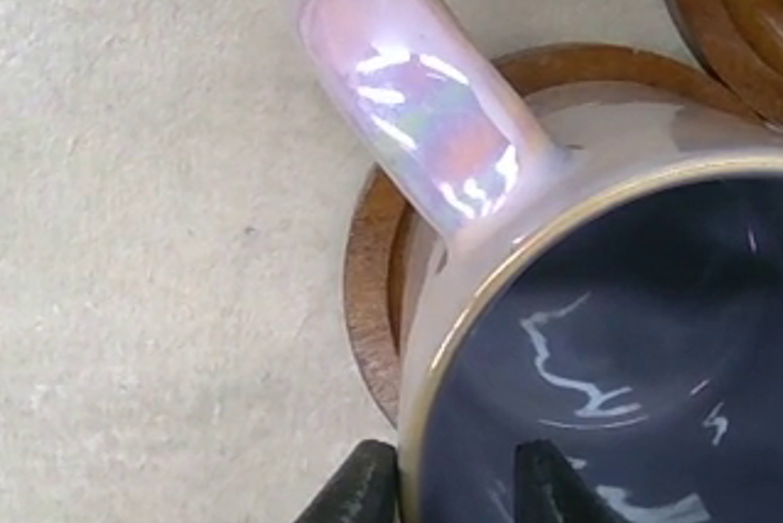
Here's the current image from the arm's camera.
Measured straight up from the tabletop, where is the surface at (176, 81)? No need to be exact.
0 millimetres
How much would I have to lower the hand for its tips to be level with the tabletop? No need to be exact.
111 millimetres
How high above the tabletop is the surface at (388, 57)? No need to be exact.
107 millimetres
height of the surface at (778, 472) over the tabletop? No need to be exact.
81 millimetres
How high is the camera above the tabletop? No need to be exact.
248 millimetres
